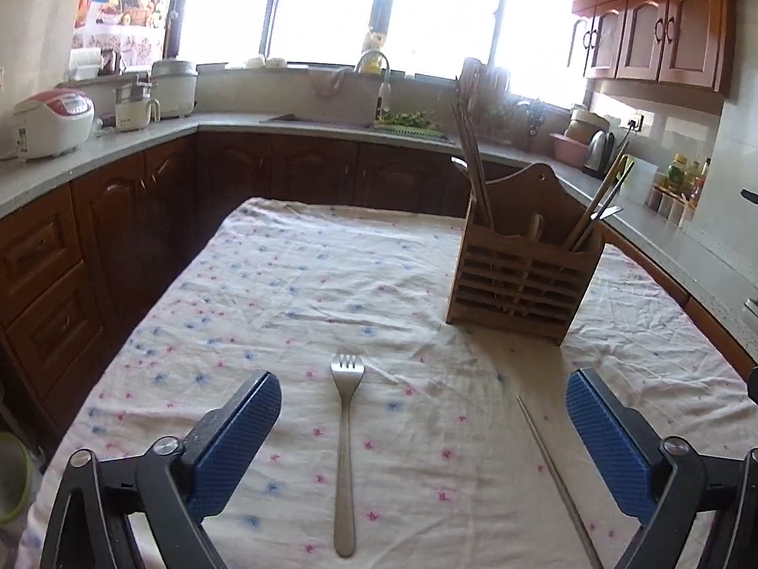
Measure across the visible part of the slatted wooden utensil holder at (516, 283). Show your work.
Physical size ≈ 18.9 cm
Edges: (515, 331), (548, 166)
Size in the image = √((548 − 515)² + (331 − 166)²) = 168 px
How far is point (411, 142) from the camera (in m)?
1.279
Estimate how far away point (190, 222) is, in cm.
130.6
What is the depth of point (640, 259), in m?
0.707
